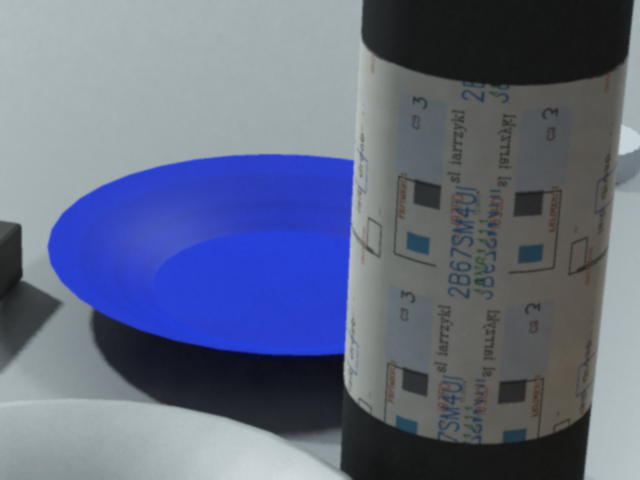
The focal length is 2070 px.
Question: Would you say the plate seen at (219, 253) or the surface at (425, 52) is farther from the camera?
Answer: the plate seen at (219, 253)

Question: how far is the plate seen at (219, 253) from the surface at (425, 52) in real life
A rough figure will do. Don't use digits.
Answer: twenty-five centimetres

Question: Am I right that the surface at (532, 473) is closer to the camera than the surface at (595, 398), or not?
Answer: yes

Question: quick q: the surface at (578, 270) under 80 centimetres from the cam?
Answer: yes

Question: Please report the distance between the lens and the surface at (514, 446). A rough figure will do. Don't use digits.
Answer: sixty centimetres

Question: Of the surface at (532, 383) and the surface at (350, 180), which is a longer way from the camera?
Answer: the surface at (350, 180)

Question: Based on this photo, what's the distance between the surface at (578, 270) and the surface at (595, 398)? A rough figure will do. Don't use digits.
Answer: thirteen centimetres

